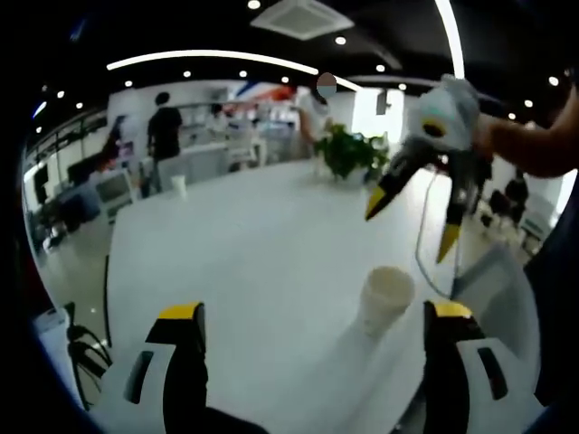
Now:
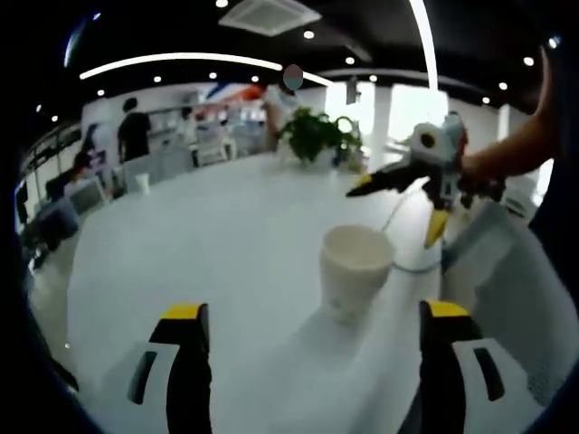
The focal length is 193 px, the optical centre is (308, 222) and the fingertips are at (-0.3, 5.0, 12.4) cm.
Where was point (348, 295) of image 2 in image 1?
[377, 316]
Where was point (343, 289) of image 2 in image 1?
[372, 311]
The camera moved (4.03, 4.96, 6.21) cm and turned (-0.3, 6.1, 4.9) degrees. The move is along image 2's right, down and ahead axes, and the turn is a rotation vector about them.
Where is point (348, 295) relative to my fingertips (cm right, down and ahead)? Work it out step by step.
In image 1: (377, 316)
Lens distortion: too large to triangulate
Estimated depth ≈ 16.9 cm
Right of the camera ≈ 3.7 cm
Down from the camera ≈ 6.8 cm
From the fingertips = (right, down, depth) − fingertips = (3.7, 6.8, 16.9) − (-0.3, 5.0, 12.4) = (4.0, 1.8, 4.5) cm
Is that point where the fingertips would close? no
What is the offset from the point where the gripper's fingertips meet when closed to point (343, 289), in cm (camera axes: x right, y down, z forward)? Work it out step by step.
In image 1: (372, 311)
Lens distortion: too large to triangulate
Estimated depth ≈ 16.6 cm
Right of the camera ≈ 3.1 cm
Down from the camera ≈ 6.0 cm
From the fingertips = (right, down, depth) − fingertips = (3.1, 6.0, 16.6) − (-0.3, 5.0, 12.4) = (3.4, 1.0, 4.2) cm
Is that point where the fingertips would close? no
